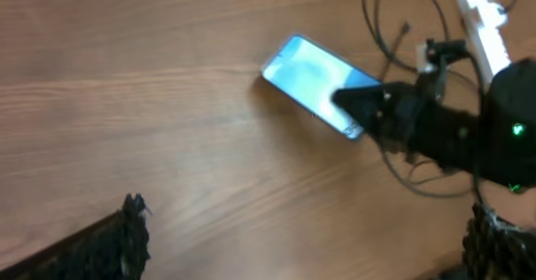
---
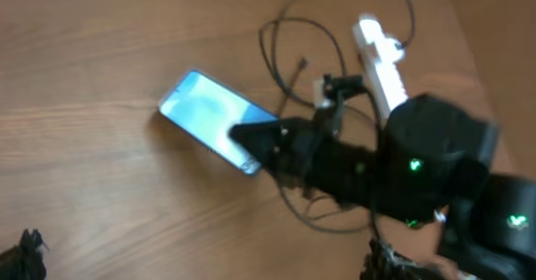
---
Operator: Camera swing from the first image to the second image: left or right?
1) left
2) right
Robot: 2)
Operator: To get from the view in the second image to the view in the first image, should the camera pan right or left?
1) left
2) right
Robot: 1)
